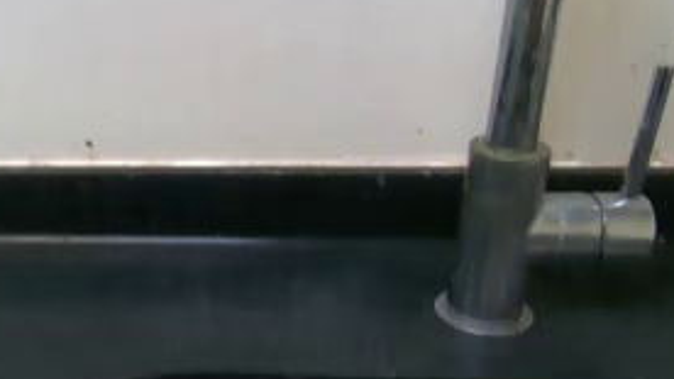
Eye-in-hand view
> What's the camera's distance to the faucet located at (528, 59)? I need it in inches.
That's 14.5 in.
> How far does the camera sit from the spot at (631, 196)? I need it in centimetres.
39.4 cm.
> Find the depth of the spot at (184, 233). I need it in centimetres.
45.4 cm, roughly.
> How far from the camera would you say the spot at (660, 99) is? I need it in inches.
15.1 in.
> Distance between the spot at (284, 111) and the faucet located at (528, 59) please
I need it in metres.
Best guess: 0.139 m.
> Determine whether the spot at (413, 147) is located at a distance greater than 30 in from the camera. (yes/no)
no
